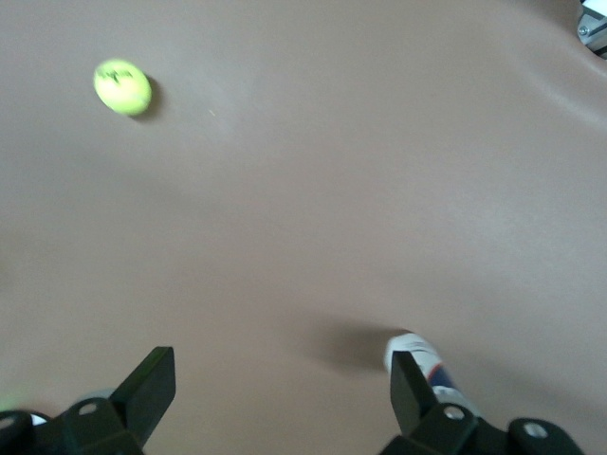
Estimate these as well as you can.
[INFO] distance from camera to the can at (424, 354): 0.505 m.
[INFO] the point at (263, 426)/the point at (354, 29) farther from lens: The point at (263, 426).
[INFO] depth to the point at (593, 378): 0.570 m.
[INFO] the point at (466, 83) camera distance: 0.519 m.
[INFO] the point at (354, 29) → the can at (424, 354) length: 0.466 m.
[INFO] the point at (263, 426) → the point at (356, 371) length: 0.183 m.
